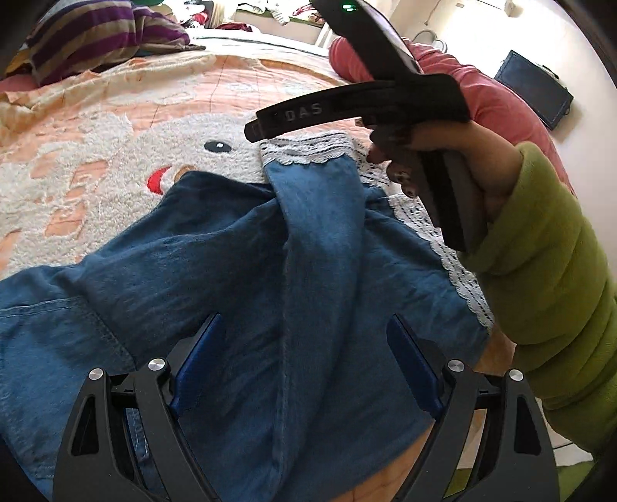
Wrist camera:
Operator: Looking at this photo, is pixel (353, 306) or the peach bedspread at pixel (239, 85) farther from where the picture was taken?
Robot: peach bedspread at pixel (239, 85)
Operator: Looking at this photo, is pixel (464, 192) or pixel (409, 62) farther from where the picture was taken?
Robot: pixel (464, 192)
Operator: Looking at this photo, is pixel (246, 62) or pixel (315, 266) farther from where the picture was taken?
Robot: pixel (246, 62)
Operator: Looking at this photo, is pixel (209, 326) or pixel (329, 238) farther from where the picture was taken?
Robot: pixel (329, 238)
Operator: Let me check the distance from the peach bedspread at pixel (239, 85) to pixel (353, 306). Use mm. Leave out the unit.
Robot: 437
